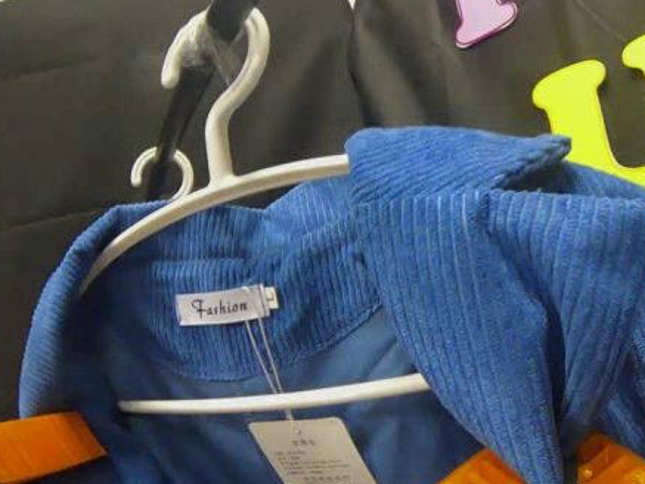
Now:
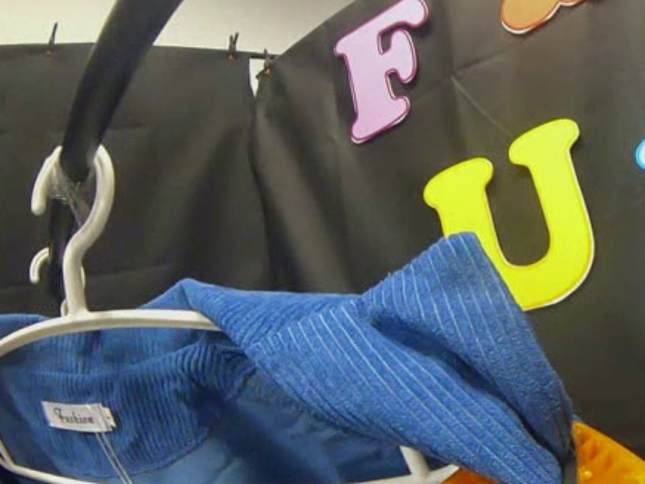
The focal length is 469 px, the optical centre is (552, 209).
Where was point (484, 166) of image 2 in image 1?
[596, 68]
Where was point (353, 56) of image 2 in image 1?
out of view
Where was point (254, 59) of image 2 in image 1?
out of view
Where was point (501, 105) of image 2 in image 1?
[613, 10]
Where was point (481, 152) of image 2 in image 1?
[593, 55]
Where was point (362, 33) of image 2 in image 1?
out of view
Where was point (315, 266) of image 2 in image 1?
hidden
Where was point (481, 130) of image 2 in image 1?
[593, 34]
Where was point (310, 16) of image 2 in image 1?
out of view
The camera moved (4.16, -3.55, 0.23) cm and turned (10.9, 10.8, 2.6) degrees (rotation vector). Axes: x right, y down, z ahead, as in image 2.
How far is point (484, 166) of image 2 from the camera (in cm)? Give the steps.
In image 1: (596, 68)
Lens distortion: too large to triangulate
Depth ≈ 83.7 cm
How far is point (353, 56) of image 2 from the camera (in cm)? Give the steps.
In image 1: out of view, so can't triangulate
Depth ≈ 102.3 cm
